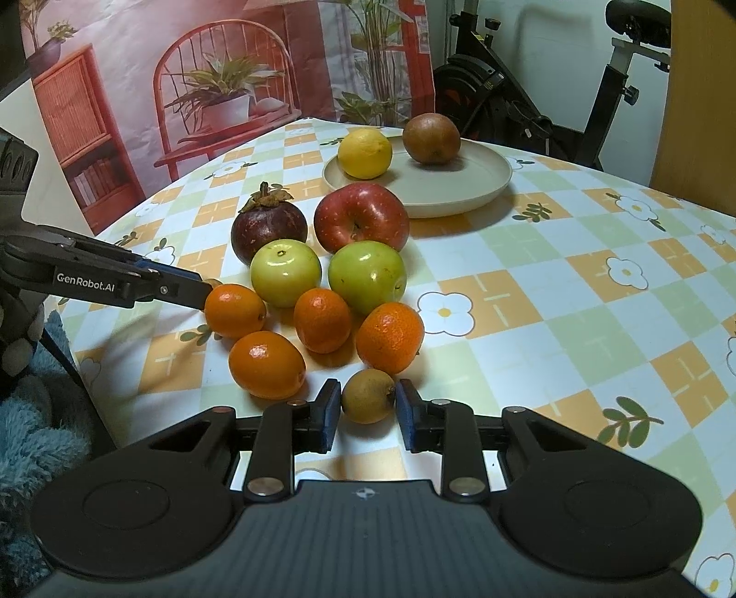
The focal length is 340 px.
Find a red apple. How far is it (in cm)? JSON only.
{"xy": [361, 210], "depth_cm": 21.9}
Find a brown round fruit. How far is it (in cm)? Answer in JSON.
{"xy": [430, 135], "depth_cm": 33.4}
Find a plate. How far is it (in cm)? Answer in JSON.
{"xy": [461, 185], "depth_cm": 32.4}
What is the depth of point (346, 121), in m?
1.00
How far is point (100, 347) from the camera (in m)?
0.23
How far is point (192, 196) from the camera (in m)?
0.41
